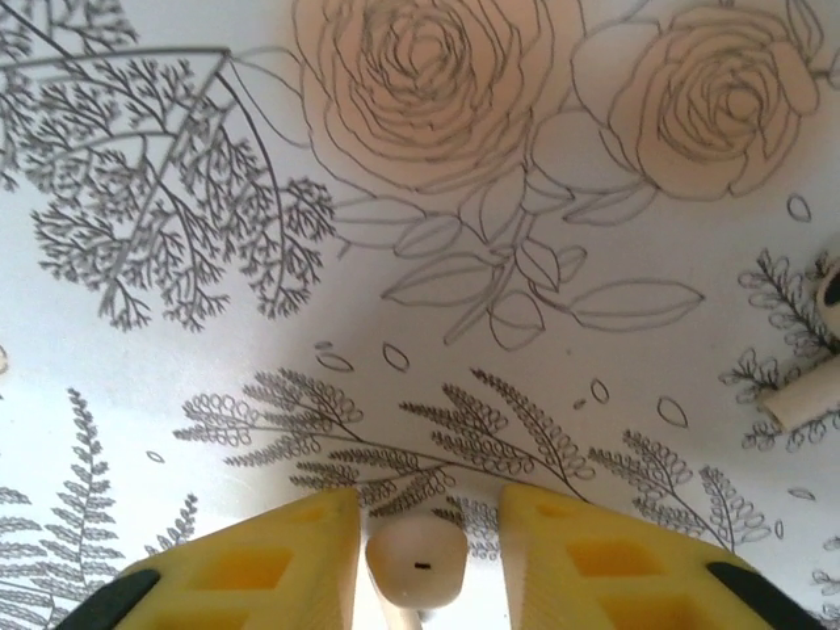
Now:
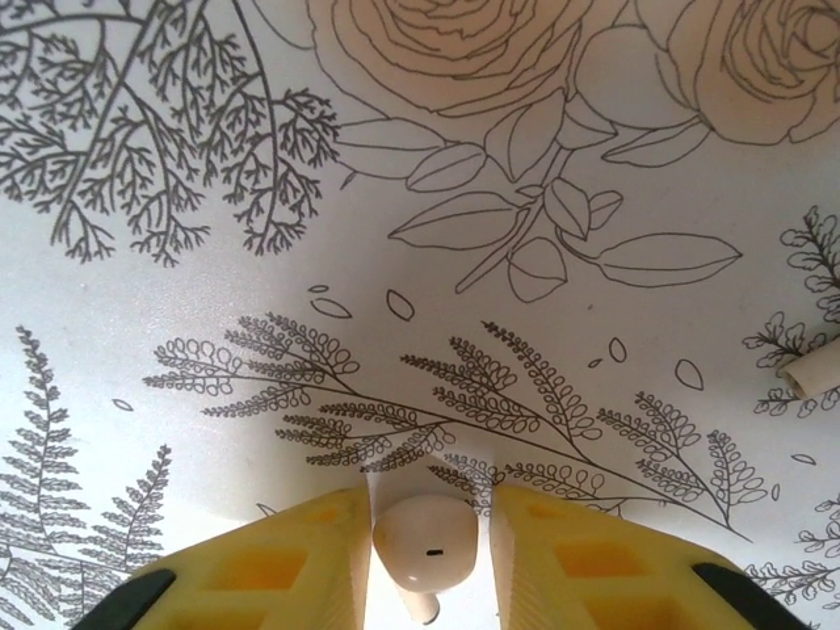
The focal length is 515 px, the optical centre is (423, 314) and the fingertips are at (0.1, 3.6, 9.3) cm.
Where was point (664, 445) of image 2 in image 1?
[658, 483]
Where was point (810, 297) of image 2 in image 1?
[777, 333]
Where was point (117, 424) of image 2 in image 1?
[150, 475]
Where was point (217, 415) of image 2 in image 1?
[237, 464]
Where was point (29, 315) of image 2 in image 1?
[78, 378]
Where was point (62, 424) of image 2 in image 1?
[103, 476]
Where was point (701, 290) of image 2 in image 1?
[671, 332]
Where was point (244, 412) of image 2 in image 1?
[262, 461]
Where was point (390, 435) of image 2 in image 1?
[394, 479]
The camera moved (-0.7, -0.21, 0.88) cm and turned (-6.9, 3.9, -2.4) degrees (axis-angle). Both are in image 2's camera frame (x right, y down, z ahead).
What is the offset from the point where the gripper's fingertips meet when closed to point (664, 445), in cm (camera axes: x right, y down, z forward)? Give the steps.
Match in image 1: (658, 483)
Lens distortion: small
With the camera's turn undone = (658, 483) rotated by (6.9, -3.9, 2.4) degrees = (605, 421)
Shift in x = 605 - 664 = -59 px
Pixels from centre = 605 - 423 = 182 px
Depth = (focal length * move right - pixels from centre * move ahead) / shift = (515 * (-0.7) - 182 * 0.88) / (-59) = (-360.5 - 160.16) / (-59) = -520.66 / (-59) = 8.8 cm
Right of the camera = (x - centre x) * depth / focal length = (664 - 423) * 8.8 / 515 = 4.1 cm
Down from the camera = (y - centre y) * depth / focal length = (445 - 314) * 8.8 / 515 = 2.2 cm
Offset = (right, down, depth) - fingertips = (4.1, 2.2, 8.8) - (0.1, 3.6, 9.3) = (4.0, -1.4, -0.5) cm
Between the fingers? maybe
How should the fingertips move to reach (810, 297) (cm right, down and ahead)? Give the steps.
Match in image 1: (777, 333)
Lens distortion: small
With the camera's turn undone = (777, 333) rotated by (6.9, -3.9, 2.4) degrees = (728, 285)
Shift in x = 728 - 810 = -82 px
Pixels from centre = 728 - 423 = 305 px
Depth = (focal length * move right - pixels from centre * move ahead) / shift = (515 * (-0.7) - 305 * 0.88) / (-82) = (-360.5 - 268.4) / (-82) = -628.9 / (-82) = 7.7 cm
Right of the camera = (x - centre x) * depth / focal length = (810 - 423) * 7.7 / 515 = 5.8 cm
Down from the camera = (y - centre y) * depth / focal length = (297 - 314) * 7.7 / 515 = -0.3 cm
Offset = (right, down, depth) - fingertips = (5.8, -0.3, 7.7) - (0.1, 3.6, 9.3) = (5.7, -3.9, -1.6) cm
Between the fingers? no
